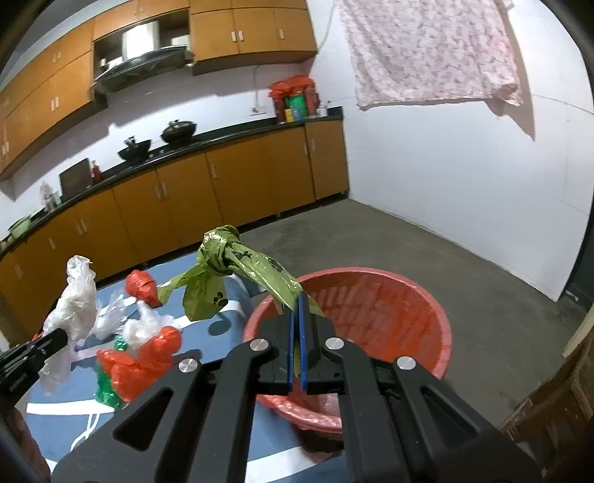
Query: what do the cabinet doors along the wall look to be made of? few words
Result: Wood or wood laminate
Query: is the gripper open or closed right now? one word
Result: Closed
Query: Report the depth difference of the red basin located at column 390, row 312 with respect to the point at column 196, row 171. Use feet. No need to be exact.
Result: -4
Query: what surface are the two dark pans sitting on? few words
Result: The black countertop
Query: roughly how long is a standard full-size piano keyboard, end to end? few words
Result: About 1.2 meters
